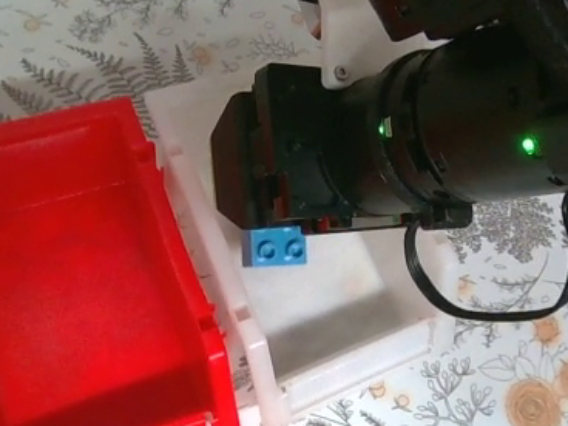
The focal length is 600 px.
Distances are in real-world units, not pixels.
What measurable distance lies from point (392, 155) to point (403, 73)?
0.092 feet

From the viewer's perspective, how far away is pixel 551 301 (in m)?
0.399

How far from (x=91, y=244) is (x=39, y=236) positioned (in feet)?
0.095

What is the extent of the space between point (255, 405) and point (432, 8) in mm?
251

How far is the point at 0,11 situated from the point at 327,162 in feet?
0.918

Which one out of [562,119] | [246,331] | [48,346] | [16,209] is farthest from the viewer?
[16,209]

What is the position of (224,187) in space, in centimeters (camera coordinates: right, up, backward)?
(-2.7, 1.1, -28.0)

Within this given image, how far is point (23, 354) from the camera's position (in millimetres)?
329

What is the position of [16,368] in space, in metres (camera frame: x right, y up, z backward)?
(-0.142, -0.083, -0.326)

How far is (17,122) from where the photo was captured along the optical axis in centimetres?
29.7

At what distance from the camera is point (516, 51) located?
15.8 centimetres

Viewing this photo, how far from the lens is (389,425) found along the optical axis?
0.349 metres

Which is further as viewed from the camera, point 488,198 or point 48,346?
point 48,346

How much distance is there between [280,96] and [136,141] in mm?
100

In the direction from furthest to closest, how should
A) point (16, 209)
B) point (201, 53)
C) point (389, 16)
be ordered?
point (201, 53), point (16, 209), point (389, 16)

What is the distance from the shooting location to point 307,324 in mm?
362

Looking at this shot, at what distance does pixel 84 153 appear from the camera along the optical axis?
328 millimetres

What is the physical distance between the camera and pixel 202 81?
32.6 cm

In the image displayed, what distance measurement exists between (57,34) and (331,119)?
0.247 metres

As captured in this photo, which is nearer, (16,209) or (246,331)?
(246,331)

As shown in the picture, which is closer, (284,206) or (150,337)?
(284,206)

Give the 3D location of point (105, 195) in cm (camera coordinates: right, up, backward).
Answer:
(-10.5, 1.0, -36.9)

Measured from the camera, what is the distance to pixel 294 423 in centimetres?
34.1
